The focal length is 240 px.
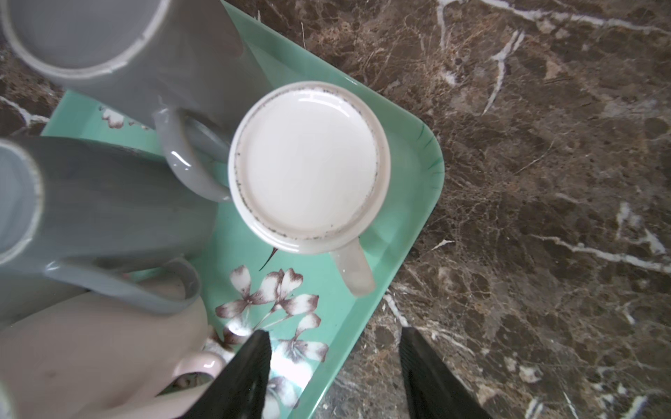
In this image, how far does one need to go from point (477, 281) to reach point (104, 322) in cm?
24.6

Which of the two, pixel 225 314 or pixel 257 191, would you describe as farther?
pixel 225 314

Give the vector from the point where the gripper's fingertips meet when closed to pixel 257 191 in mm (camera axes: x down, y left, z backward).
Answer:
(-58, 38, -19)

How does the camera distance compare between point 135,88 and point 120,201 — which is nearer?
point 135,88

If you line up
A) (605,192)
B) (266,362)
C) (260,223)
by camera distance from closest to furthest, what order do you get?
1. (266,362)
2. (260,223)
3. (605,192)

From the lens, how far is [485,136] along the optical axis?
190mm

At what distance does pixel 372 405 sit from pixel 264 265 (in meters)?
0.14

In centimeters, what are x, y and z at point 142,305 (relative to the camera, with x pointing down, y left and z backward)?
(5.5, 11.6, -14.1)

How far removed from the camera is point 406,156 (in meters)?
0.19

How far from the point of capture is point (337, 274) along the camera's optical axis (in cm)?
18.9

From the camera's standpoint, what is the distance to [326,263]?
0.623 ft

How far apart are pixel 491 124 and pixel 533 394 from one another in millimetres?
197

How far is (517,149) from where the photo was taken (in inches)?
7.36

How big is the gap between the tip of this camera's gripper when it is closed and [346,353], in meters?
0.09

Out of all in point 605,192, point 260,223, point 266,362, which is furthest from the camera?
point 605,192

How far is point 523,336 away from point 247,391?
20.6 cm

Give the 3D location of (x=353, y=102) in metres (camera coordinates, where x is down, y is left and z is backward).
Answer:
(-0.047, -0.009, -0.113)

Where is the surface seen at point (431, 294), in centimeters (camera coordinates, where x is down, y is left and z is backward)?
(6.4, -7.7, -18.6)

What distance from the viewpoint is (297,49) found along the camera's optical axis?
0.19 m

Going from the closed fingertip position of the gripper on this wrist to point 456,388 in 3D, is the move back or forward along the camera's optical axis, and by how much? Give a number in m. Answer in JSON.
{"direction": "back", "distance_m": 0.032}

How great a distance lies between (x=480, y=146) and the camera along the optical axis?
0.621 feet

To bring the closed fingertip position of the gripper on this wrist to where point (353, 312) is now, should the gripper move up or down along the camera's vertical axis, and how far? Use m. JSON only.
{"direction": "down", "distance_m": 0.026}

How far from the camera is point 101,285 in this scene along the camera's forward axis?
0.12m

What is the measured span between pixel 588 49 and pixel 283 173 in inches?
10.24

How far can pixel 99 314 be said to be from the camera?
0.433 ft

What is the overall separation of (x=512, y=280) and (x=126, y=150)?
28.0 centimetres
